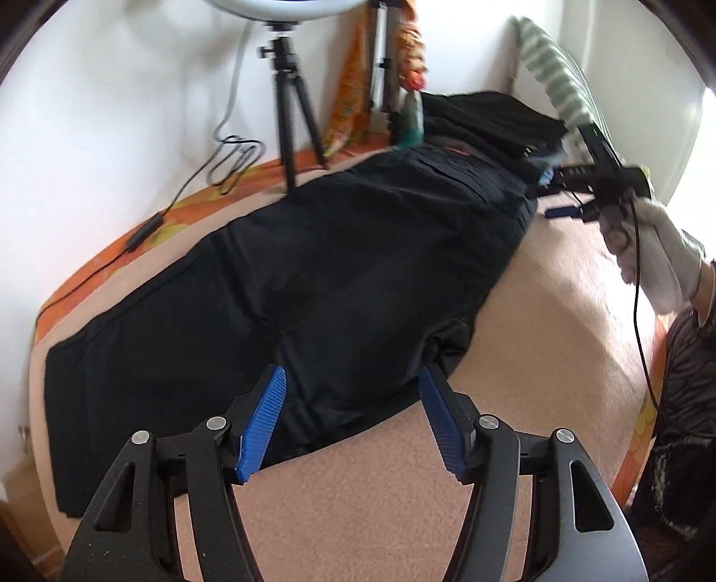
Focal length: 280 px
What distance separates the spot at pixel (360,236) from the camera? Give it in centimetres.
27.3
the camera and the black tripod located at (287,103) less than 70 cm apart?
yep
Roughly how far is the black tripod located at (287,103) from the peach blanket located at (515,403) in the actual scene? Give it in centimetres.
43.2
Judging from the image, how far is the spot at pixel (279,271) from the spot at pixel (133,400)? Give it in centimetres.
18.2
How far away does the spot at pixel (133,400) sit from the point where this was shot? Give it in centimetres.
16.5
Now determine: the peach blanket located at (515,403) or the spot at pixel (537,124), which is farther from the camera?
spot at pixel (537,124)
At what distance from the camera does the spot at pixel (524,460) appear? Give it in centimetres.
6.0
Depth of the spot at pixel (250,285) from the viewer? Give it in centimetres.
23.6
